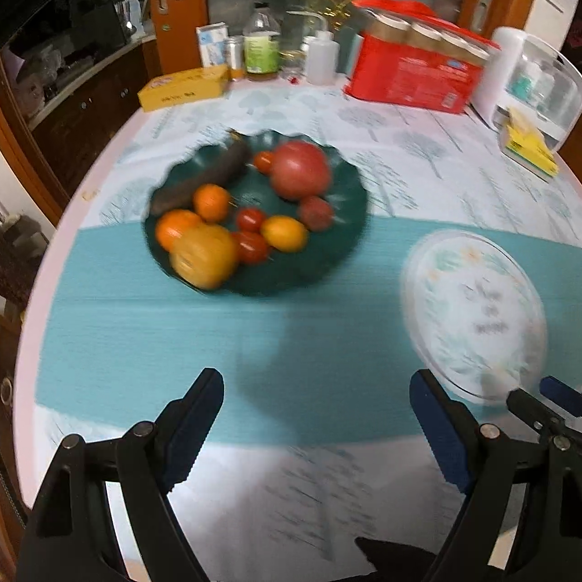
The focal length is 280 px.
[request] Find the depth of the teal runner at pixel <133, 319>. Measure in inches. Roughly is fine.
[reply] ~9in
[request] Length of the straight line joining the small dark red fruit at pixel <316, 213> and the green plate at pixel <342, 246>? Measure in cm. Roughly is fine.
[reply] ~4cm
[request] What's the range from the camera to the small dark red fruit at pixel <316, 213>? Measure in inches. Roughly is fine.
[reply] ~10in
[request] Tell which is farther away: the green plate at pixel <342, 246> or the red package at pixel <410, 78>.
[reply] the red package
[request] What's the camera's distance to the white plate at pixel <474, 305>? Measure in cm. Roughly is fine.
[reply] ~26cm
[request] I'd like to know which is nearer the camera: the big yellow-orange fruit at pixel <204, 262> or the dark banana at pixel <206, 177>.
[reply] the big yellow-orange fruit
